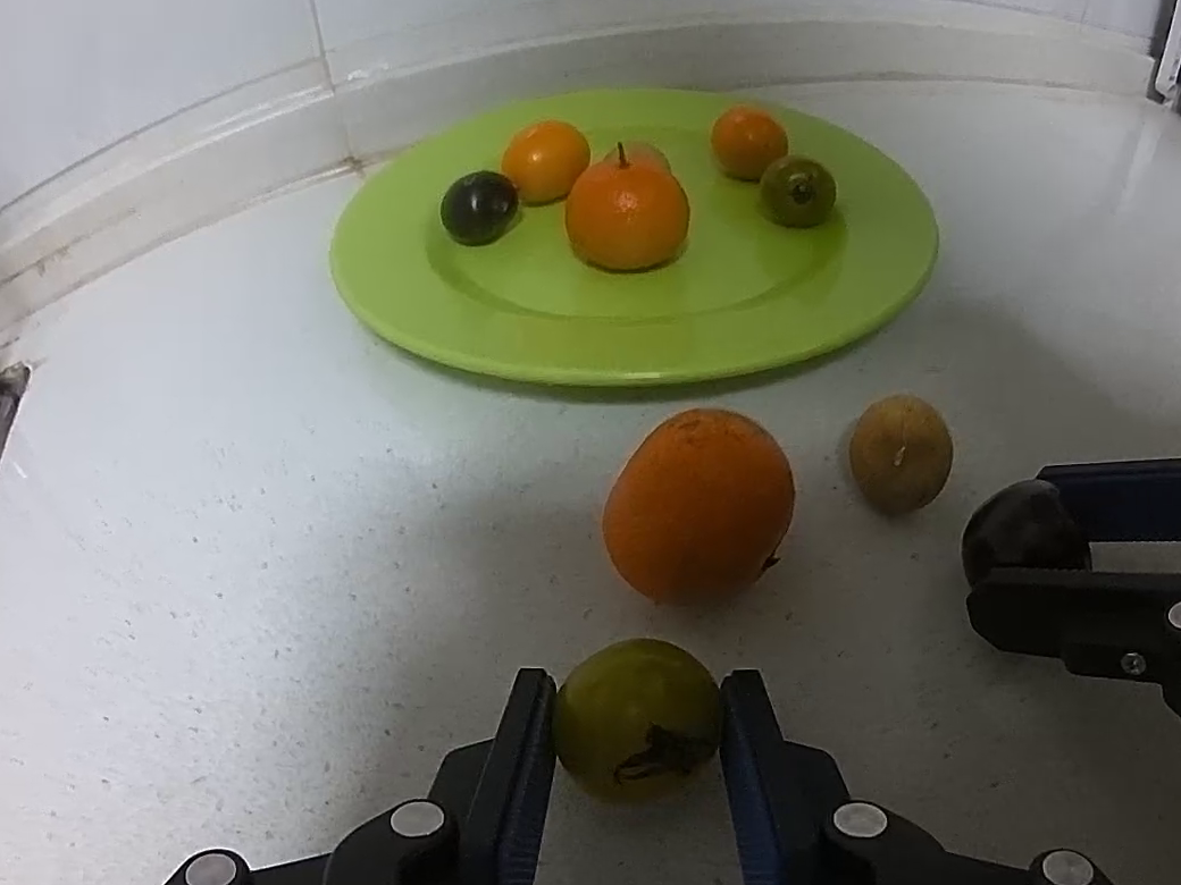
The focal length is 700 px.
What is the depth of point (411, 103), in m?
0.30
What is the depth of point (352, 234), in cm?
22.2
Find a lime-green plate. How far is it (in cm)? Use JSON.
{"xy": [755, 297], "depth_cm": 21.0}
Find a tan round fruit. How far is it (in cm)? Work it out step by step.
Location: (901, 452)
Edges: (875, 403), (926, 504)
Size in the image = √((926 - 875)² + (504 - 403)²) = 113 px
True size ≈ 2.6 cm
Distance = focal length × true size / size in the image = 700 × 2.6 / 113 = 16.1 cm
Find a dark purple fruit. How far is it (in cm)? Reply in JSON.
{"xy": [1020, 528], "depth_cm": 12.8}
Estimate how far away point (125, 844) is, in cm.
11.4
